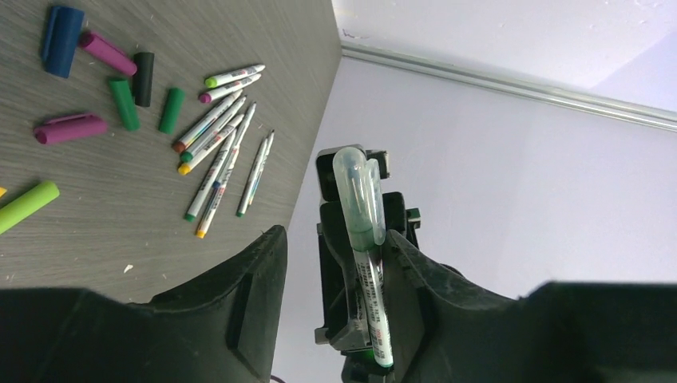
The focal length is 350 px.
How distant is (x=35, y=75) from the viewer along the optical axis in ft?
0.66

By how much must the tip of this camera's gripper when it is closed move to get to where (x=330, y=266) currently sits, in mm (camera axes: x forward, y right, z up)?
(85, -3, -31)

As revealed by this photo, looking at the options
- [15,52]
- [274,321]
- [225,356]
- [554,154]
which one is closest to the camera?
[225,356]

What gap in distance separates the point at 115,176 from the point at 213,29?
0.576 feet

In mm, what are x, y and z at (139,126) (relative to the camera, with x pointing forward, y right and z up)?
(274, -160, 54)

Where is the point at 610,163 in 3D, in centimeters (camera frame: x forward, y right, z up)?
(79.9, 63.8, 7.0)

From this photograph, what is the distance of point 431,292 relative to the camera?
0.08m

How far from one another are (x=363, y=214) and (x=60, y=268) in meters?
0.25

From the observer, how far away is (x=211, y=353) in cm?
6.3

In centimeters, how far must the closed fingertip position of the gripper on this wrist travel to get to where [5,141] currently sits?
19.8

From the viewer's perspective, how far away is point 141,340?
0.05 metres

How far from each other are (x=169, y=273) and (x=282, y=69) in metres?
0.34

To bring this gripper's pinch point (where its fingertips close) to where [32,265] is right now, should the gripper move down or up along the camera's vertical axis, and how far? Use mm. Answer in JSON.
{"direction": "down", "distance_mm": 31}

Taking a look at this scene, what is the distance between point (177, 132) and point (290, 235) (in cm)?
53.4

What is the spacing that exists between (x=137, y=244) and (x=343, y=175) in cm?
28.4

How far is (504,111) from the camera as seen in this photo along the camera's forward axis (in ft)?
2.73

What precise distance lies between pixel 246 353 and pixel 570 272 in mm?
902

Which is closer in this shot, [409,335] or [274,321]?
[409,335]

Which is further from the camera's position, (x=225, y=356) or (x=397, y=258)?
(x=397, y=258)

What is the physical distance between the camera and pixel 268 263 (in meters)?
0.11

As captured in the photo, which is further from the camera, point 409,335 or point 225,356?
point 409,335

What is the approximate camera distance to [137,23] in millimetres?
256

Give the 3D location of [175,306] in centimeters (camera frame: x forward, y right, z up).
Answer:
(6.8, -3.2, -2.2)

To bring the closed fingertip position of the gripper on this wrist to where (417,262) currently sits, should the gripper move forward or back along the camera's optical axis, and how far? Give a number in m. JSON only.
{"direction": "back", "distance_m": 0.049}

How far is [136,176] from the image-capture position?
30.0 centimetres

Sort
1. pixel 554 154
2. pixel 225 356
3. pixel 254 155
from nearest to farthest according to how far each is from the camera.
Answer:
pixel 225 356
pixel 254 155
pixel 554 154

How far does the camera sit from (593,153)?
805 millimetres
